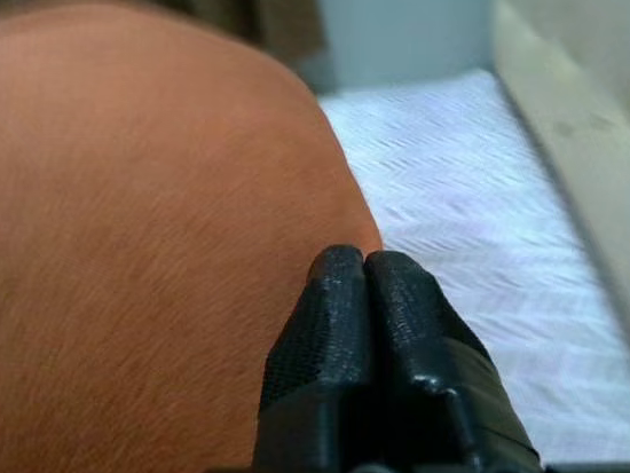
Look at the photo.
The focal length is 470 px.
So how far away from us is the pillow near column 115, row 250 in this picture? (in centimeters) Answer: Roughly 10cm
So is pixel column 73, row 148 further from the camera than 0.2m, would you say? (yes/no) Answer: No
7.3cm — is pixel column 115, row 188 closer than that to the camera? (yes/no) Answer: No
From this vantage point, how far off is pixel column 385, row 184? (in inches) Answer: Roughly 25in
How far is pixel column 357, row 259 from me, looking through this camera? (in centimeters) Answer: Roughly 9cm
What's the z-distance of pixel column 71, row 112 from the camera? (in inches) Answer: Roughly 5in
